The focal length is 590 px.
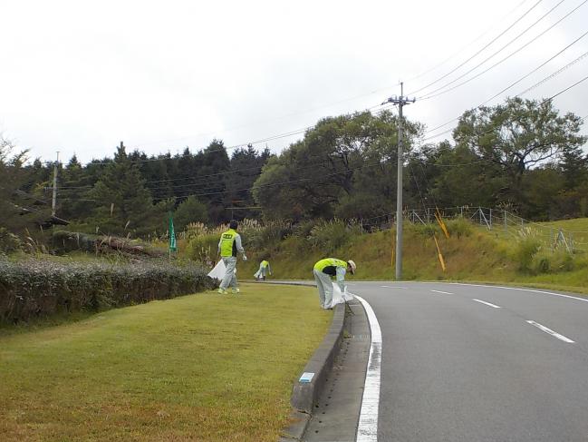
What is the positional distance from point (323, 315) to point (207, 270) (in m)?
7.94

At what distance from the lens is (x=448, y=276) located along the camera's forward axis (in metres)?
37.5

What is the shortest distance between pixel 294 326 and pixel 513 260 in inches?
1035

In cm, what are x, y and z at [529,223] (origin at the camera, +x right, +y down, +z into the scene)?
(1637, 19, 4092)

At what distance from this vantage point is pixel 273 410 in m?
5.06

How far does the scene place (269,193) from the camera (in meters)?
52.8

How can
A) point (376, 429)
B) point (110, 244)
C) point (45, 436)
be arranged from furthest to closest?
1. point (110, 244)
2. point (376, 429)
3. point (45, 436)

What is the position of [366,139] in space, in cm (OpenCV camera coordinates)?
(635, -715, 5162)

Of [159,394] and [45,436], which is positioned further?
[159,394]

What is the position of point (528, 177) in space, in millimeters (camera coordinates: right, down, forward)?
(20486, -3797, 51422)

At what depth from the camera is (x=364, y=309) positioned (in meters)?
13.8

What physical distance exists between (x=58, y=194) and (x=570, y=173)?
51.7 metres

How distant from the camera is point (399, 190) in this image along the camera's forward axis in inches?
1458

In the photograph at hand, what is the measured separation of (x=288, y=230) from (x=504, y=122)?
854 inches

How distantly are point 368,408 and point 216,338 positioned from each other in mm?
3114

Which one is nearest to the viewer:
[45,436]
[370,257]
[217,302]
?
[45,436]

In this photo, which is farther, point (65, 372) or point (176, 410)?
point (65, 372)

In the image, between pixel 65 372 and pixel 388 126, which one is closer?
pixel 65 372

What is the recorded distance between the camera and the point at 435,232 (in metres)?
42.6

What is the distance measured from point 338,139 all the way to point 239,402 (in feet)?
155

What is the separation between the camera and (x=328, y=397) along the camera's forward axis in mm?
6066

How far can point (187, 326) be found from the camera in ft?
28.9

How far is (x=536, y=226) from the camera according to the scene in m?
39.7
